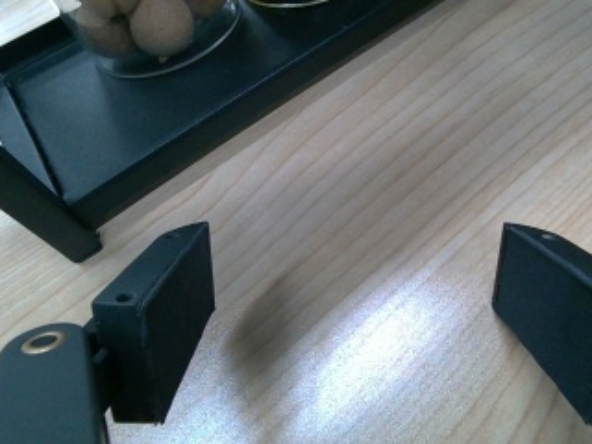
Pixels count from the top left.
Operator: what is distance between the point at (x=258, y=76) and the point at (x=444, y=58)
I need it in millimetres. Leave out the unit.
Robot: 111
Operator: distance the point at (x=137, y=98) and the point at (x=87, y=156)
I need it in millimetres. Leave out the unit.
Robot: 47
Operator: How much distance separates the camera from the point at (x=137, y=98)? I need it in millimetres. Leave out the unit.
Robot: 249
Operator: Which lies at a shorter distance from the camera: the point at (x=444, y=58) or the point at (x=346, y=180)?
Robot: point at (x=346, y=180)
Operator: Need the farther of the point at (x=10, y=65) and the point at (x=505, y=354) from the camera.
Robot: point at (x=10, y=65)
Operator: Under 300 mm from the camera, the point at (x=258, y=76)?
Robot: Yes.
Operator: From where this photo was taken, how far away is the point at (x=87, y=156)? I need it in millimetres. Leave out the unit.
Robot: 228
